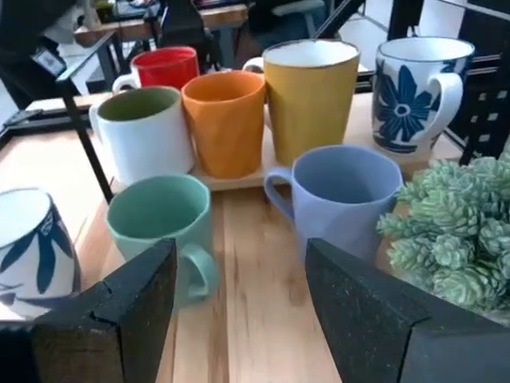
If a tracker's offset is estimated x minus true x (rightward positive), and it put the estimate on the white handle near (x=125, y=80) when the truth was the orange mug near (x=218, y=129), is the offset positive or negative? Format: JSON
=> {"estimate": "negative"}
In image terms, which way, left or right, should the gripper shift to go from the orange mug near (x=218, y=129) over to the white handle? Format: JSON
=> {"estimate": "left"}
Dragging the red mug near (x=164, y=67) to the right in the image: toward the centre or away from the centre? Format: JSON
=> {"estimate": "toward the centre"}
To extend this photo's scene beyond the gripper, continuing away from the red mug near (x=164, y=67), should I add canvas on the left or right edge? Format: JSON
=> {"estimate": "right"}
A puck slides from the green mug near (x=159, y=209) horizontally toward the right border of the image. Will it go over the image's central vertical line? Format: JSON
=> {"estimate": "yes"}
